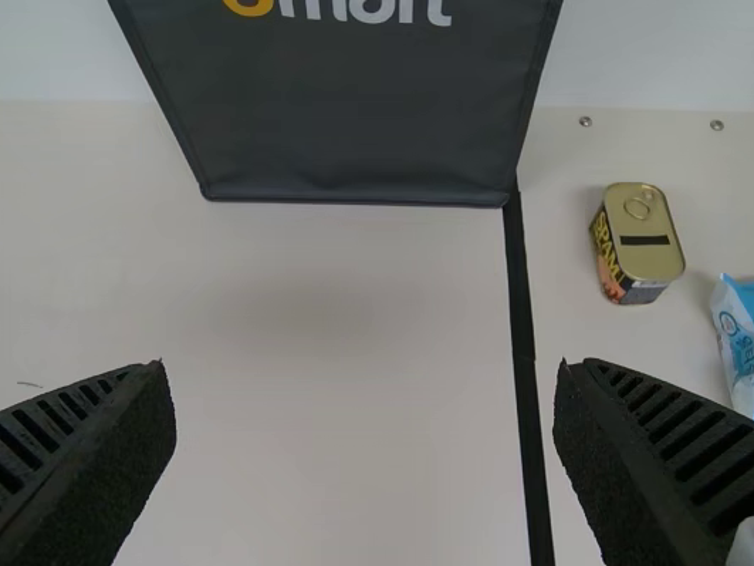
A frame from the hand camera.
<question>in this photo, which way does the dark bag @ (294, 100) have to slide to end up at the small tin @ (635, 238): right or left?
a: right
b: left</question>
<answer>a: right</answer>
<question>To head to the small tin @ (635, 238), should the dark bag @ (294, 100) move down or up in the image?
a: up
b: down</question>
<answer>b: down</answer>
